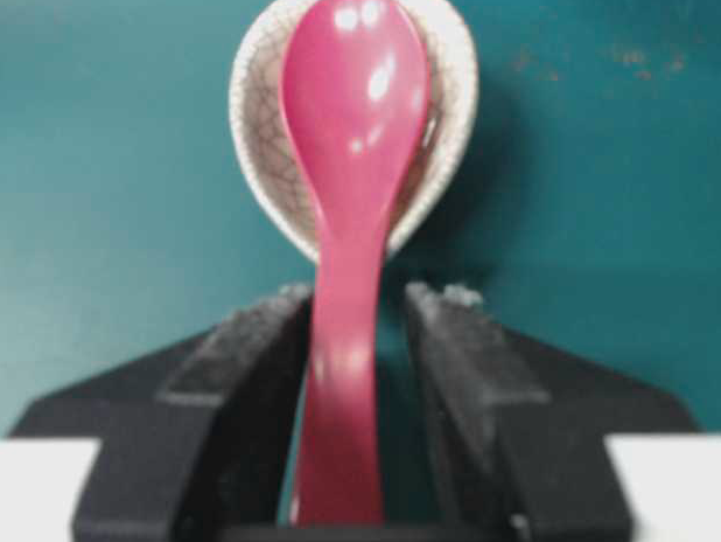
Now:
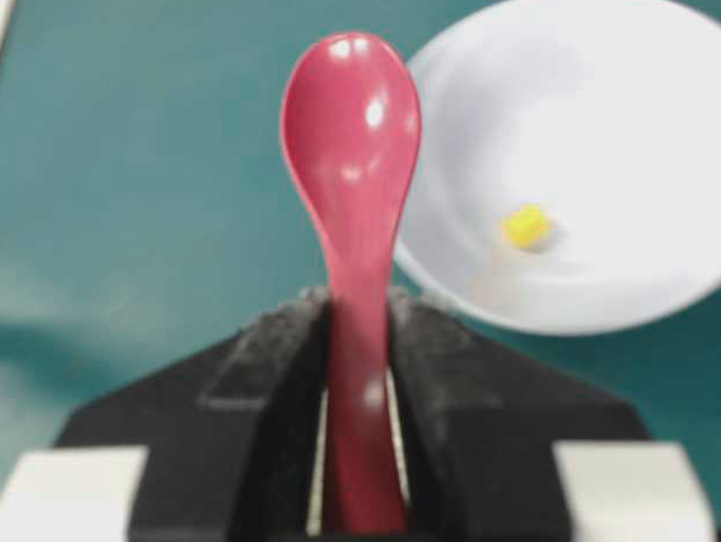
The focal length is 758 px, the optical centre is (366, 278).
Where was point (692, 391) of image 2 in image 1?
out of view
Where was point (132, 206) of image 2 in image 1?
out of view
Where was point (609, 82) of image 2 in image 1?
out of view
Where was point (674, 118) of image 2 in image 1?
out of view
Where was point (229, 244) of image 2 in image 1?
out of view
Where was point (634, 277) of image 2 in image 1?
out of view
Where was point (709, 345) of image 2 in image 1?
out of view
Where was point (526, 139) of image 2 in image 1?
out of view
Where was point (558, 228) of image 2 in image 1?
out of view
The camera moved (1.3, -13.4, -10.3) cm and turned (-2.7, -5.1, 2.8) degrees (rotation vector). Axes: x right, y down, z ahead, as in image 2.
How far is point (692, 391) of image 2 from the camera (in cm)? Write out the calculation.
Same point in image 1: out of view, so can't triangulate
Depth by eye ≈ 31.2 cm
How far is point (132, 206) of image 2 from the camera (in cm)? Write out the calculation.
Same point in image 1: out of view, so can't triangulate
Depth by eye ≈ 40.4 cm
